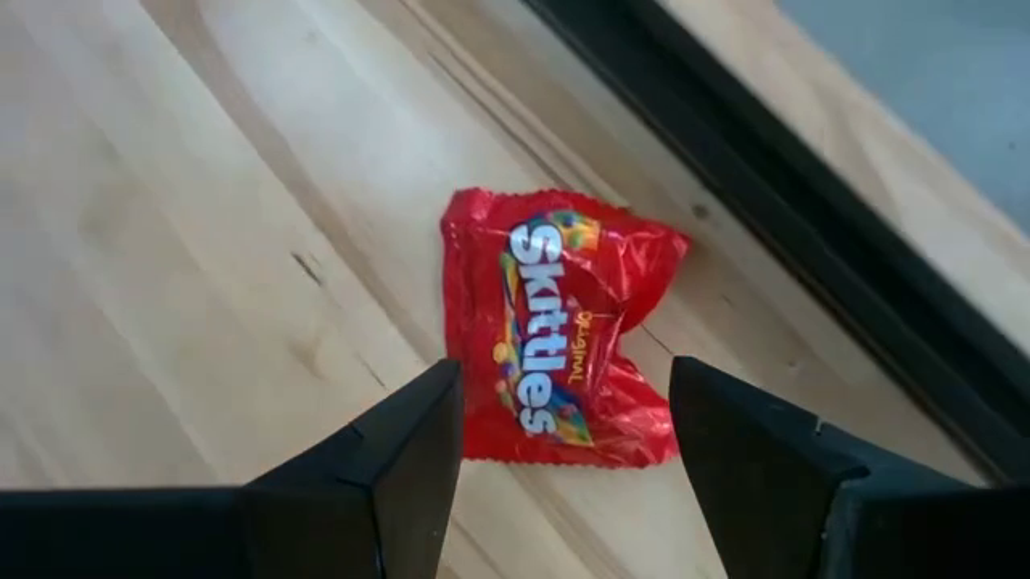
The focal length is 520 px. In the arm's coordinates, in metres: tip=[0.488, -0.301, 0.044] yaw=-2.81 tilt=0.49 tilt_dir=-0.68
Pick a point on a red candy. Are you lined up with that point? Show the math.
Red candy: pixel (559, 266)
Where the gripper would land: (592, 368)
Offset right in the image ≈ -0.009 m
Offset up in the image ≈ 0.026 m
Image right, in the arm's axes = (cos(yaw), sin(yaw)) = (cos(-2.81), sin(-2.81)) = (-0.946, -0.326)
Image up, in the arm's axes = (-sin(yaw), cos(yaw)) = (0.326, -0.946)
Move = offset right × image right + offset up × image up = -0.009 × (-0.946, -0.326) + 0.026 × (0.326, -0.946) = (0.017, -0.022) m
Target = tip + move = (0.488, -0.301) + (0.017, -0.022) = (0.505, -0.323) m
Length of the move = √(0.017² + (-0.022)²) = 0.028 m
Lined up (within 0.02 m)? 0.028 ≥ 0.02, so no
